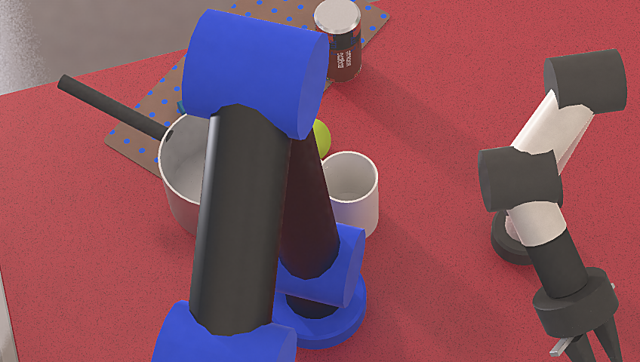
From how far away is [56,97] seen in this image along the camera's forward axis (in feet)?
7.277

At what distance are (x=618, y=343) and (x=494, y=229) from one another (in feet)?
1.357

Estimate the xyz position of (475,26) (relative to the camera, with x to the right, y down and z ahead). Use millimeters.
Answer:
(234, -231, 2263)

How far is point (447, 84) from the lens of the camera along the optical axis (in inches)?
86.87

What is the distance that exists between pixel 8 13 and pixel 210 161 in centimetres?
131.5

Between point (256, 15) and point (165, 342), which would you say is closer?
point (165, 342)

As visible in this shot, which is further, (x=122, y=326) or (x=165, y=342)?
(x=122, y=326)

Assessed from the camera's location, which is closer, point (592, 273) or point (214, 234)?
point (214, 234)

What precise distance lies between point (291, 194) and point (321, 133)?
0.509m

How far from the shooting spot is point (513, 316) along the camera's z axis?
1995 mm

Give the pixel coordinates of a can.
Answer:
[340, 38]

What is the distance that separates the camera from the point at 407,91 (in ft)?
7.224

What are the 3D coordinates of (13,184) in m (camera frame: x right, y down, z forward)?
(-0.435, 0.005, 2.137)

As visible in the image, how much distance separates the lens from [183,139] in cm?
210.6

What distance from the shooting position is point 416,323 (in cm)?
199.4

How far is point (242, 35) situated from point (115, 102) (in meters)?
0.727

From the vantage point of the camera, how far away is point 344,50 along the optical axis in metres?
2.146

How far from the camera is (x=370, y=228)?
2.056m
